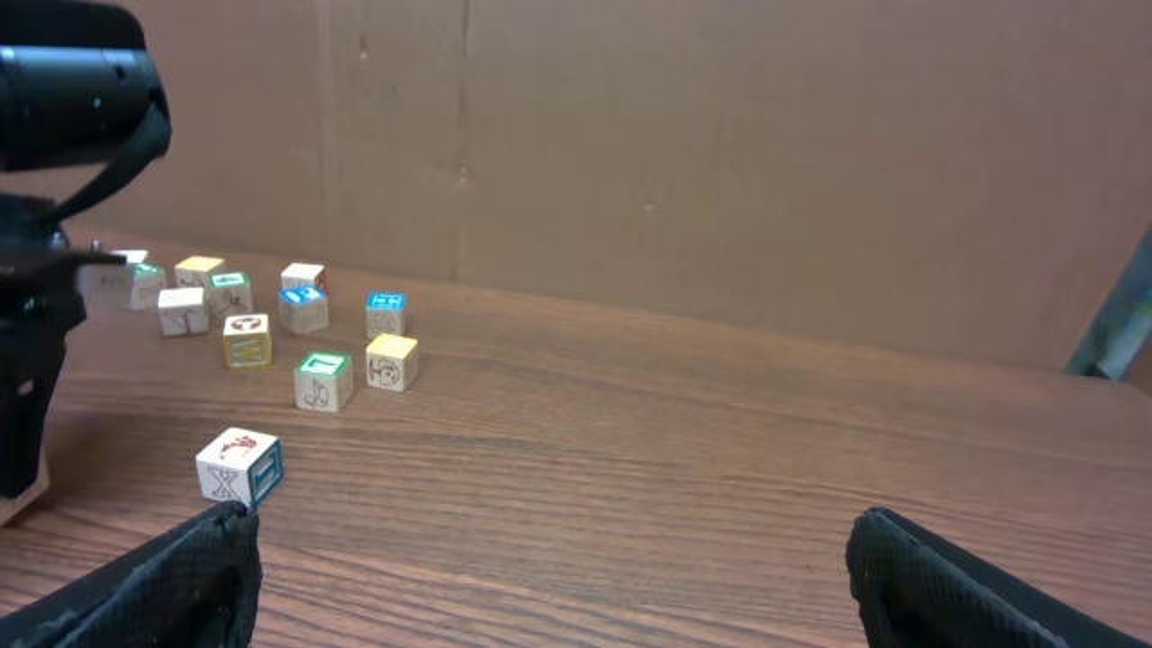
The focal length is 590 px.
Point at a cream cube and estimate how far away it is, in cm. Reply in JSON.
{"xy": [182, 299], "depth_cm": 47.1}
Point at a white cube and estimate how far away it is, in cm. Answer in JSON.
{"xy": [229, 287], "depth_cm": 50.1}
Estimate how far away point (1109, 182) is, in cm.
54.4
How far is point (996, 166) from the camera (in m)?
0.548
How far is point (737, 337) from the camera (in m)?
0.606
